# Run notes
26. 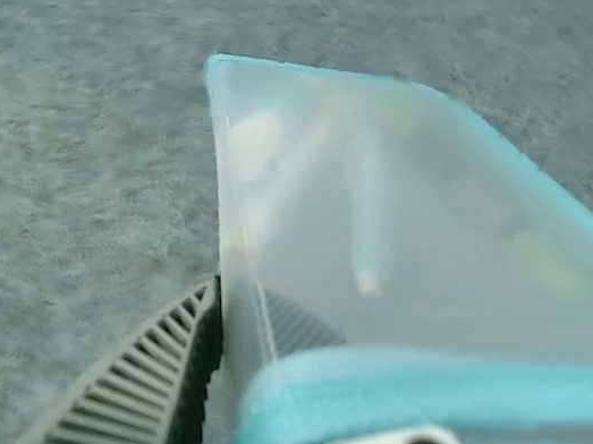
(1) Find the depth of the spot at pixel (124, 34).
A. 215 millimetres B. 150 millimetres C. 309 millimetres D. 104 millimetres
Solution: C.
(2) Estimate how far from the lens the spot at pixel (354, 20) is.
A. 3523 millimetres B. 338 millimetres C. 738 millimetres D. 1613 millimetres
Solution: B.
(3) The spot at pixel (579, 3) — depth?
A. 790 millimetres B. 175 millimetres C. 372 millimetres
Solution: C.
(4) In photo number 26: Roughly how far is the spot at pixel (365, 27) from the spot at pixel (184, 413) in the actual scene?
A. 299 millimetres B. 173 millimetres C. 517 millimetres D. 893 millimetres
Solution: A.
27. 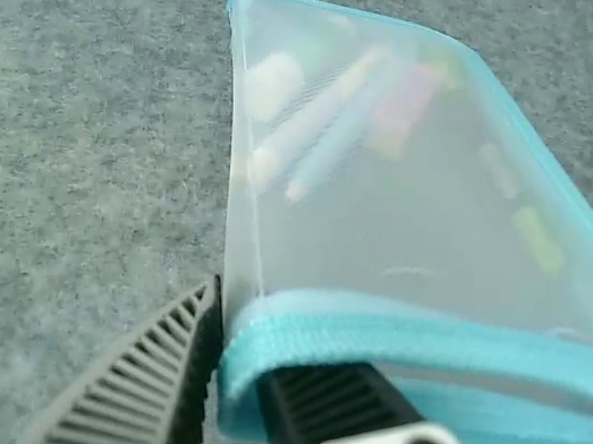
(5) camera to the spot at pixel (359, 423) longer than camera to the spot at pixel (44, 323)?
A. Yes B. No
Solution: B.
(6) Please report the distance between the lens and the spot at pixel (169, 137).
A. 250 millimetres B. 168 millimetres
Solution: A.
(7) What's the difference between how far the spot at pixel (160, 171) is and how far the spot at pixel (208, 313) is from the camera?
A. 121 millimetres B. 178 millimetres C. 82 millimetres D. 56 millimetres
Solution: A.
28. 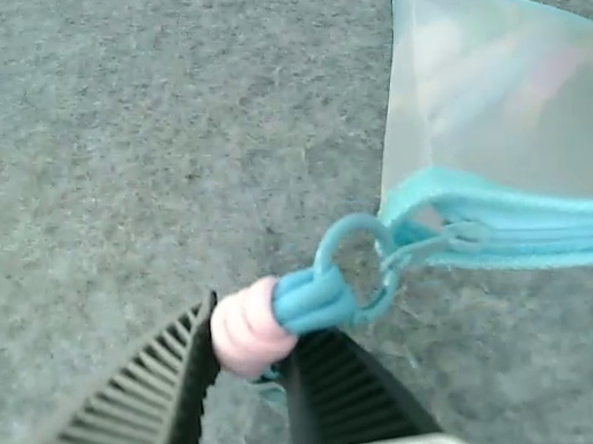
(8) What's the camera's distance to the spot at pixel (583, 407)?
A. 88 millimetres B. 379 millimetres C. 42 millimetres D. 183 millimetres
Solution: D.
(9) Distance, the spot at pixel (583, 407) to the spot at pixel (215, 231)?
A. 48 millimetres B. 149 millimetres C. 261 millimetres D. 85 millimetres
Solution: B.
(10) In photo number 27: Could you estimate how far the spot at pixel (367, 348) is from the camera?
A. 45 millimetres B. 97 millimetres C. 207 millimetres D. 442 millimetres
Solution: B.
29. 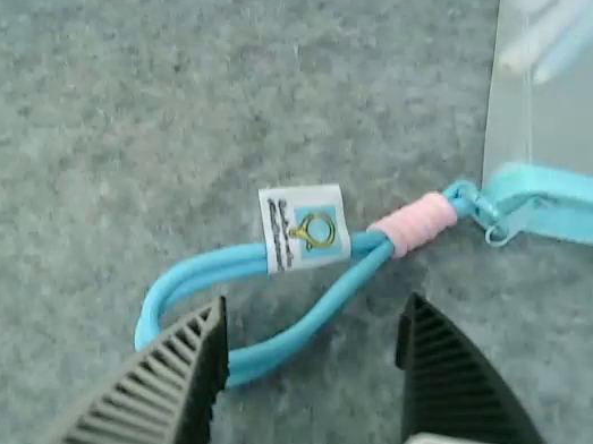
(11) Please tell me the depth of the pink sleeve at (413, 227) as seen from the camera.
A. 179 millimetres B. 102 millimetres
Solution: A.
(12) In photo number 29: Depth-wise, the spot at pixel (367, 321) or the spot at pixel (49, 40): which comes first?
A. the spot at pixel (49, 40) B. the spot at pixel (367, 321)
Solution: B.
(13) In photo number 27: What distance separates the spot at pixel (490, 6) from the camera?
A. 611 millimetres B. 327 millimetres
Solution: B.
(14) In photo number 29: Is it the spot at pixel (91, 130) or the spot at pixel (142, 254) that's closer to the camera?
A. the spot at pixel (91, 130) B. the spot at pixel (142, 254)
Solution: B.
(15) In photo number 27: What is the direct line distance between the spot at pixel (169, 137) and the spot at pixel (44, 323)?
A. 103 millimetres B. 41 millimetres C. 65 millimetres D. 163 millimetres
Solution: A.
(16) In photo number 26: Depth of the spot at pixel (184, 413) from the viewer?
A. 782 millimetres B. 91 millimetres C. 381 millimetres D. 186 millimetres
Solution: B.
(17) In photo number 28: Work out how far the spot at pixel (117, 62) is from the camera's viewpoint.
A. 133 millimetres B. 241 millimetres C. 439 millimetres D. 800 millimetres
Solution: B.
